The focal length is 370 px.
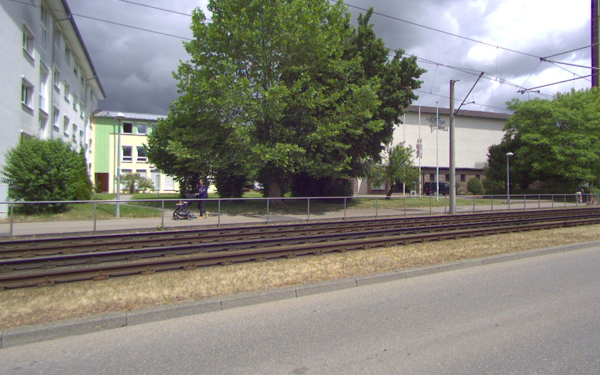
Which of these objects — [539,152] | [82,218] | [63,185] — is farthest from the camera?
[539,152]

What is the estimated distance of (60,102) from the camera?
87.7 feet

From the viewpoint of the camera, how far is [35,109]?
20.7m

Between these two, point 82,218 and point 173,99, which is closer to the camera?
point 82,218

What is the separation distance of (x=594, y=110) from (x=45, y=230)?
4586 cm

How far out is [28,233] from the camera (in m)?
10.0

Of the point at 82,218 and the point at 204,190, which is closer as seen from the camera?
the point at 82,218

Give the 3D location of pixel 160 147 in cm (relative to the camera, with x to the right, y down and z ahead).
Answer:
(-908, -248, 2359)

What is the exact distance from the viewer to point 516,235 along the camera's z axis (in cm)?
1073

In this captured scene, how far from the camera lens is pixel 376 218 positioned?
16.2m

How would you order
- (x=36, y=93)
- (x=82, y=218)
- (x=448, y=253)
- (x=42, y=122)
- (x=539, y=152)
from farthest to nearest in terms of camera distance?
(x=539, y=152) > (x=42, y=122) > (x=36, y=93) > (x=82, y=218) > (x=448, y=253)

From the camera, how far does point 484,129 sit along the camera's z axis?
234 feet

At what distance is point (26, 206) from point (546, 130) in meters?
43.4

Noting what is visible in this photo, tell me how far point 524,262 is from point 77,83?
38.0 m

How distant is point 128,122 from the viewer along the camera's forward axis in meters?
48.4

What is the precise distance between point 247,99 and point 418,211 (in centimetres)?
1052

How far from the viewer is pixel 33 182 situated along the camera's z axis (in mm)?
13697

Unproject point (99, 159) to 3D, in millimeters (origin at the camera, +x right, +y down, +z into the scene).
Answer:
(-23706, -3198, 42709)

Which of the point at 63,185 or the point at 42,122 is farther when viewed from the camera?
the point at 42,122

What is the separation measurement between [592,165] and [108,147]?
2031 inches

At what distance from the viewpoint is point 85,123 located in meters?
39.0

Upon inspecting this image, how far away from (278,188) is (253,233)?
32.7 ft

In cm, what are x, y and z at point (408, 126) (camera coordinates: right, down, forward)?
(1915, -1033, 6587)
